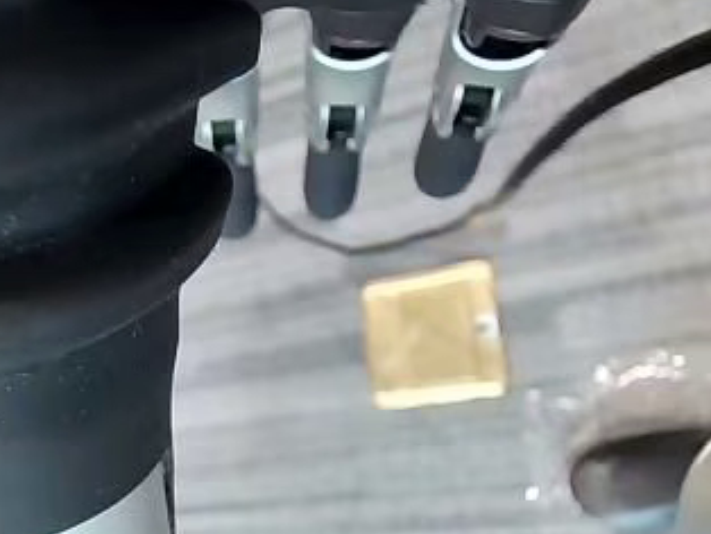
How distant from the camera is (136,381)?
6.2cm

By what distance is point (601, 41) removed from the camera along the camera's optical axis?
622 millimetres

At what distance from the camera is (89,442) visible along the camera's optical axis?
0.060 metres

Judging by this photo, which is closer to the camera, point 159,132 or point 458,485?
point 159,132

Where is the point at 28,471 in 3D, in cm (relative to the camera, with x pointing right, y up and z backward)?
(-2.9, -1.8, -5.8)

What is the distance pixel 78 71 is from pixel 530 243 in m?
0.585

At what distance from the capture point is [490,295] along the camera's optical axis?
1.989 feet

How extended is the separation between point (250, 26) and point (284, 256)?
1.981 feet

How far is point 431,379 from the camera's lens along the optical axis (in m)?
0.607

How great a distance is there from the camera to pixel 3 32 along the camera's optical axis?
0.042m

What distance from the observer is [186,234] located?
60mm

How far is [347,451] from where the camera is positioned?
616mm

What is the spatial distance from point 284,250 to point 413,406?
19.1 centimetres

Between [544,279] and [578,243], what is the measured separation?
40 mm

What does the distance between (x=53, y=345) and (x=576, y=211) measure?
0.590 meters

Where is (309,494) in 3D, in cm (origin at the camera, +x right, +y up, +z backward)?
(-4.1, -20.7, -61.9)

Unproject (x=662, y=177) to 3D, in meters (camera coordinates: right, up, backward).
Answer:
(0.242, 0.071, -0.591)

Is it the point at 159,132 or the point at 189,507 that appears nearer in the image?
the point at 159,132

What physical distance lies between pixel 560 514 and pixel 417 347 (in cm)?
17.2

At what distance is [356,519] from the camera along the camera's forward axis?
1.982 ft

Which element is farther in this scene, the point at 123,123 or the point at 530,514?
the point at 530,514
